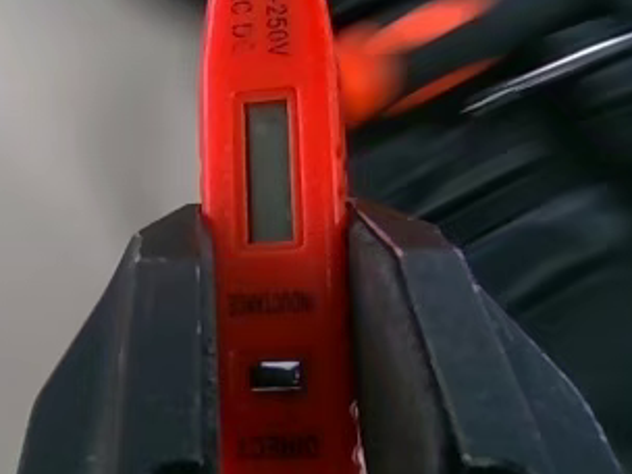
Q: The orange tester screwdriver at 269,136: more than 60 mm from the lens or not?
(1) Yes
(2) No
A: (1)
Q: If you stretched a string from the spot at pixel 254,341 straight to the orange tester screwdriver at 269,136, how long would it be?
(1) 7 mm
(2) 4 mm
(3) 13 mm
(4) 23 mm
A: (4)
Q: Can you tell how far the spot at pixel 159,283 is from the camera?
(1) 43 mm
(2) 76 mm
(3) 137 mm
(4) 244 mm
A: (2)
Q: Length of the straight line joining the spot at pixel 420,125 and the spot at pixel 591,119?
(1) 48 mm
(2) 90 mm
(3) 172 mm
A: (1)
Q: Depth ordering question: the spot at pixel 254,341 in front of the spot at pixel 491,23 relative to the camera?
(1) No
(2) Yes
A: (2)
Q: Work out how far the spot at pixel 539,44 is from the spot at pixel 535,435.
(1) 175 mm
(2) 266 mm
(3) 76 mm
(4) 115 mm
A: (1)
Q: How far away does the spot at pixel 535,435 sit from the point where this was shot?
(1) 103 mm
(2) 263 mm
(3) 164 mm
(4) 64 mm
A: (4)
